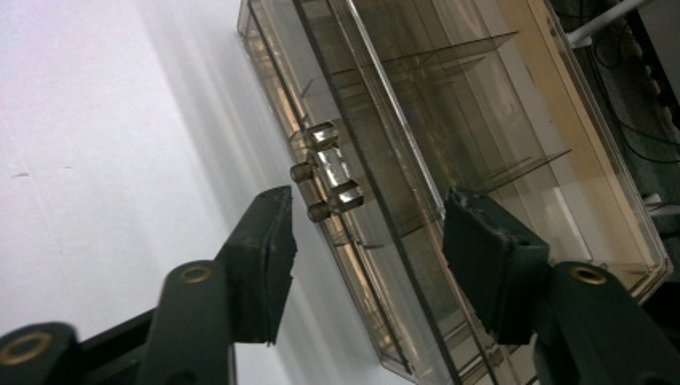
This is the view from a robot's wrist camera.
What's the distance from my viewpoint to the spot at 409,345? 17.1 cm.
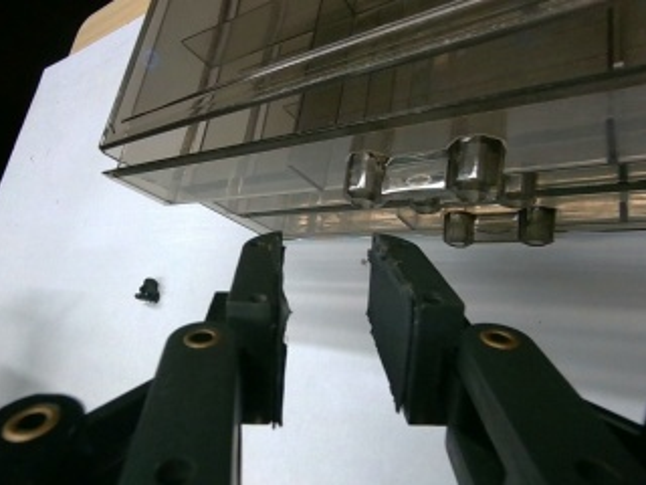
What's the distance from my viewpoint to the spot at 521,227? 15.1 cm.
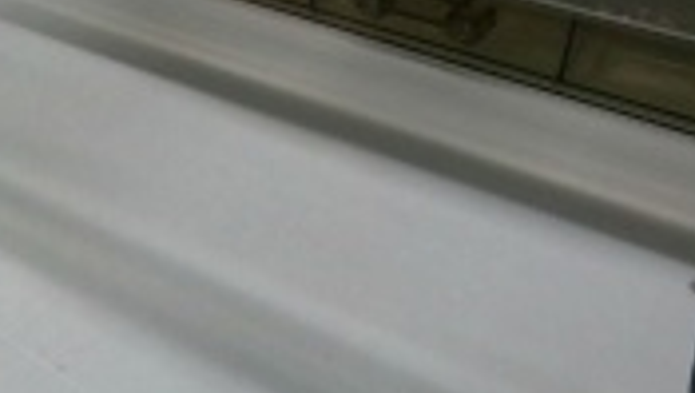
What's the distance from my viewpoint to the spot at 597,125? 22.4 cm.
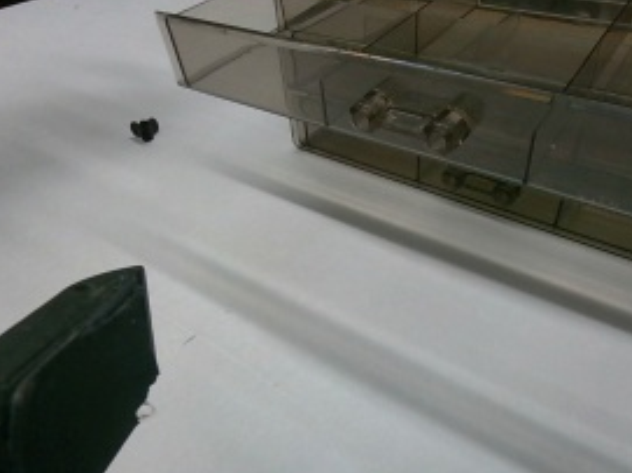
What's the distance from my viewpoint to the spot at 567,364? 17.2 cm.
